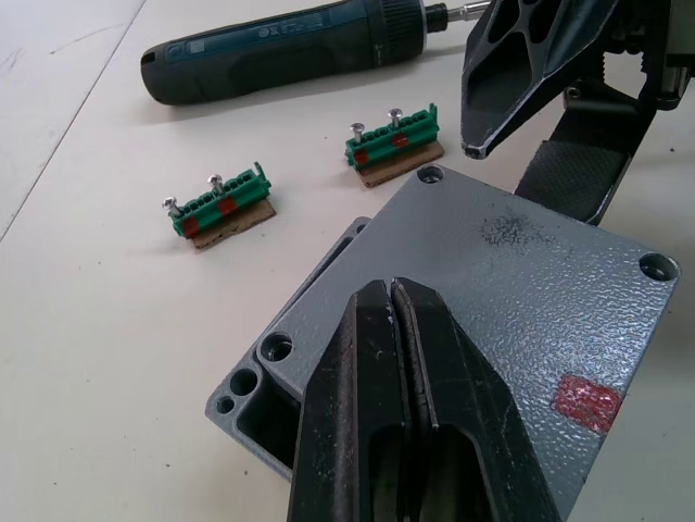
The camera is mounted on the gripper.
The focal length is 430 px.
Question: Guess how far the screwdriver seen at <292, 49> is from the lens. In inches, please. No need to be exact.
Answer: 10 inches

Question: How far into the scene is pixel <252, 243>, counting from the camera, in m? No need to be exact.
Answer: 0.20 metres

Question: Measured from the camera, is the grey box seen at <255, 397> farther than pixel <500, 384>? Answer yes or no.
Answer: yes

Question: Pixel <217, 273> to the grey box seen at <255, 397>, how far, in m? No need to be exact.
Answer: 0.09 metres

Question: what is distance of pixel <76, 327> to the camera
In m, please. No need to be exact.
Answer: 0.19 metres

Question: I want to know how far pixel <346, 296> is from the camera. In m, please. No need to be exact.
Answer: 0.11 metres

